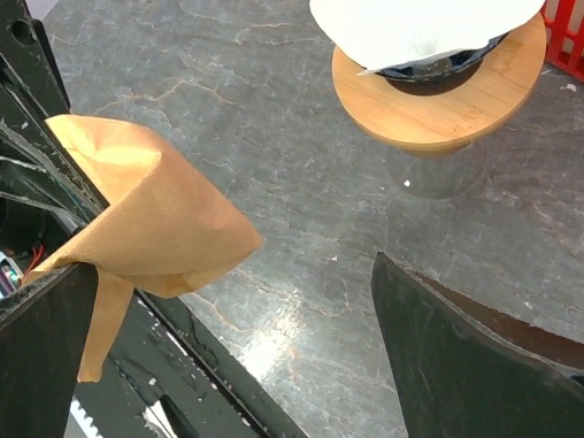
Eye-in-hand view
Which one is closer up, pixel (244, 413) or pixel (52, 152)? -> Pixel (52, 152) is closer to the camera.
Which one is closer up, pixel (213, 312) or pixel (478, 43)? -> Pixel (478, 43) is closer to the camera.
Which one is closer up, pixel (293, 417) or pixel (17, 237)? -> Pixel (293, 417) is closer to the camera.
